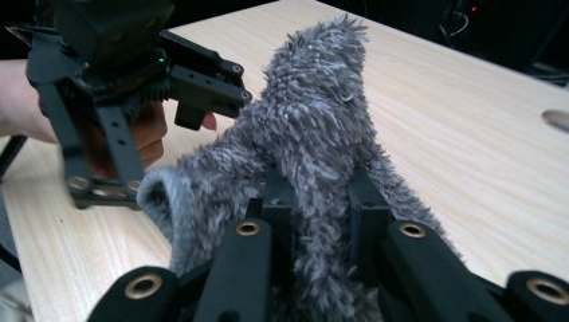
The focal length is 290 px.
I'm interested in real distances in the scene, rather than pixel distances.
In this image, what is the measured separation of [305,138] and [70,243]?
233mm

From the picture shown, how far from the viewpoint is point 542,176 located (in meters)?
0.282

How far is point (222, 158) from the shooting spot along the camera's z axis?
96 millimetres

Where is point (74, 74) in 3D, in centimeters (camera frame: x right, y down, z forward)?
(-9.9, -4.1, 13.6)

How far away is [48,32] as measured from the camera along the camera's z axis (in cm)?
14.1

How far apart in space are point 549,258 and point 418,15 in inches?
60.60

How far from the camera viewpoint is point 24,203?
0.822 ft

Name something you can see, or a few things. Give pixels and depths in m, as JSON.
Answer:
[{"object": "grey fuzzy cloth", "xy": [309, 126], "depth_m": 0.085}]

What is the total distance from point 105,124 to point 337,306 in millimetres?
130

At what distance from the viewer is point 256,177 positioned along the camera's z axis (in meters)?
0.093

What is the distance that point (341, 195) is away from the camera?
0.083 metres

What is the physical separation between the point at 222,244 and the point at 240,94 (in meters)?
0.136

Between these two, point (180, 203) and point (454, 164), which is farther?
point (454, 164)

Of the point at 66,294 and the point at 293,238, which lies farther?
the point at 66,294

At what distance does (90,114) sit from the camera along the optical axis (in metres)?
0.150

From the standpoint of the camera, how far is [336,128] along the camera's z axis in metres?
0.086

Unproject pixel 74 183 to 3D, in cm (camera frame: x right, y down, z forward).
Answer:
(-8.6, 0.9, 11.9)

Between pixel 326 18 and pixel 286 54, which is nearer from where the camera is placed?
pixel 286 54
